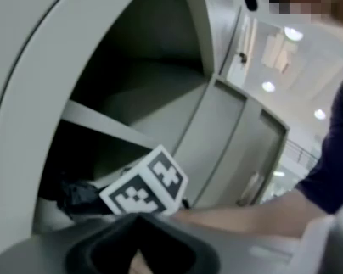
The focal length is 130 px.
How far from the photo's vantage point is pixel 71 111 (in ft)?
0.31

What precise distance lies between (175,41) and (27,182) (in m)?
0.35

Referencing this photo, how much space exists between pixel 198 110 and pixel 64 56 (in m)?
0.28

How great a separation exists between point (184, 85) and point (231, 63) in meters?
0.17

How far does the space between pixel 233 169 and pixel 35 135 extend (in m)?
0.34

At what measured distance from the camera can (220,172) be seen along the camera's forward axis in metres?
0.29

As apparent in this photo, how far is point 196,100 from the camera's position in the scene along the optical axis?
0.31 metres

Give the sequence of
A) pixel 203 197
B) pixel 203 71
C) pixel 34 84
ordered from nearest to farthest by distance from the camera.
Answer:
pixel 34 84
pixel 203 197
pixel 203 71

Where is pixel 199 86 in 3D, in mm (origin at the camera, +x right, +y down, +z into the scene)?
(72, -122, 315)

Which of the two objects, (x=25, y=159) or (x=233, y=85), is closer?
(x=25, y=159)

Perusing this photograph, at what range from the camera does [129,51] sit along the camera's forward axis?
365 mm

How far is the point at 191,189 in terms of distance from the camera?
287mm

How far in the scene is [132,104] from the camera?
1.165ft

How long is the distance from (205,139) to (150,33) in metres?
0.28

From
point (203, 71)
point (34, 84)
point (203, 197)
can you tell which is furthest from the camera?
point (203, 71)

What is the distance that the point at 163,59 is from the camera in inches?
14.01

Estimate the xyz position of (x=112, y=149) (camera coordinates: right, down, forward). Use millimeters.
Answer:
(-162, 32, 327)

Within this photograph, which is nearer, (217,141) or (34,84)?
(34,84)

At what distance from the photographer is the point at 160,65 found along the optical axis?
355mm

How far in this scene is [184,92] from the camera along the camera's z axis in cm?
32.4

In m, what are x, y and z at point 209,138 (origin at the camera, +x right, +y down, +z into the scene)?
(0.086, 0.003, 0.297)

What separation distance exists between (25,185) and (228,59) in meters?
0.48

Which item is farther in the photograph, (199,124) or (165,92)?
(165,92)
